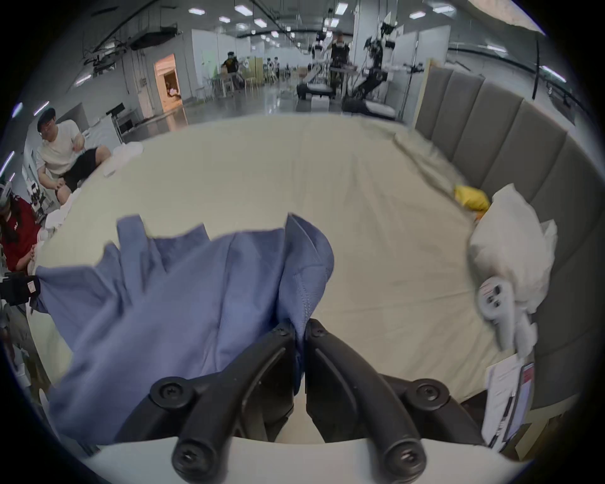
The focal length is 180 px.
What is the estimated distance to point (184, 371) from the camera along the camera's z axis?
12.9cm

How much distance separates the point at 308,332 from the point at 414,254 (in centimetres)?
23.8

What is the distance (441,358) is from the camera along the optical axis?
15.4 centimetres

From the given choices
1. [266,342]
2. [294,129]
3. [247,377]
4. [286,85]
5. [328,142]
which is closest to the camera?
[247,377]

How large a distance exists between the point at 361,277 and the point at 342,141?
422 mm

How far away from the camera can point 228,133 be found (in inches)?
20.51

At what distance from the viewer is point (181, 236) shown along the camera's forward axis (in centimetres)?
24.9

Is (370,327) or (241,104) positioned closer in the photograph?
(370,327)

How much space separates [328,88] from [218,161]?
3674 millimetres

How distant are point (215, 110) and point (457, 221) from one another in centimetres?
441.1

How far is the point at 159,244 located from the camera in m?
0.23

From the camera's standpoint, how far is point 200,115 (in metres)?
2.75

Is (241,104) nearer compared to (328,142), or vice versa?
(328,142)

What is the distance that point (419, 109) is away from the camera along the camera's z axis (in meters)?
0.55

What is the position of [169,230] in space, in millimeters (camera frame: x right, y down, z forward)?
(-236, -21, 261)

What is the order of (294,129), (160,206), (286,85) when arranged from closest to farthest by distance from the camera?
(160,206)
(294,129)
(286,85)

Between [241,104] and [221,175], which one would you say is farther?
[241,104]

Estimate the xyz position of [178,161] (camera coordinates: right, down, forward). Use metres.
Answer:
(-0.371, -0.241, 0.416)

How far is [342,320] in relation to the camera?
193 mm

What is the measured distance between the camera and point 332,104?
256.8cm

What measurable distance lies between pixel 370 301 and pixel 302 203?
190 mm

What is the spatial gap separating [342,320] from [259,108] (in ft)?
11.84

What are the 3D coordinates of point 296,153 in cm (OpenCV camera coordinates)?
(-1.7, -22.2, 41.2)
